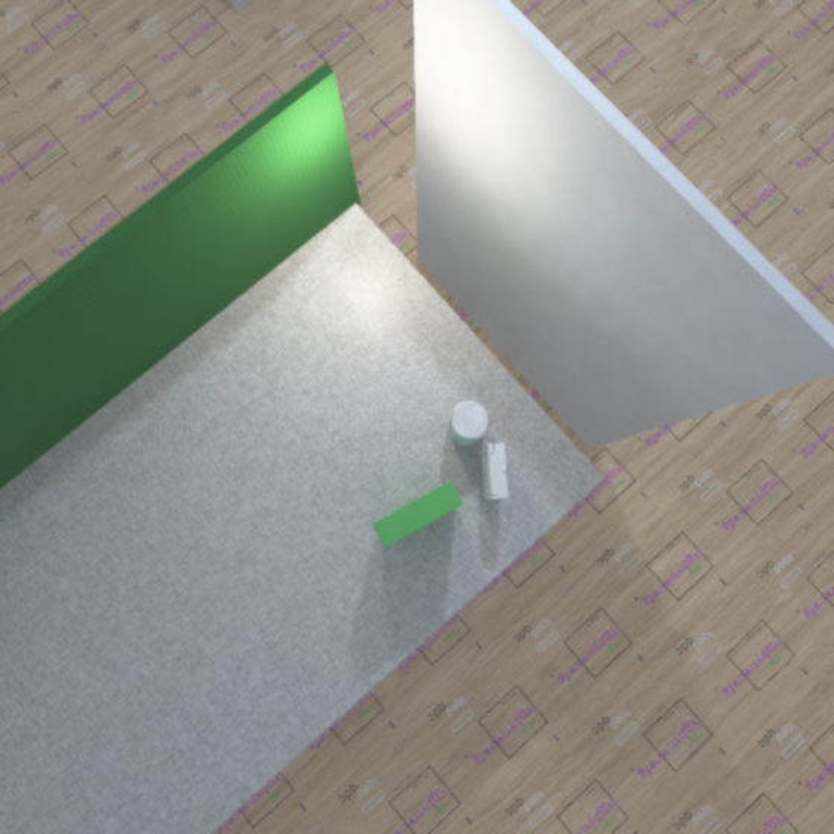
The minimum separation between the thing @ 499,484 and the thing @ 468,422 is 1.7 centimetres.
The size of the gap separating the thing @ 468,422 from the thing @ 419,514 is 8.3 centimetres.
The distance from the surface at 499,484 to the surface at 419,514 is 17.0 centimetres.
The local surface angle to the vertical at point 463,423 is 90 degrees.
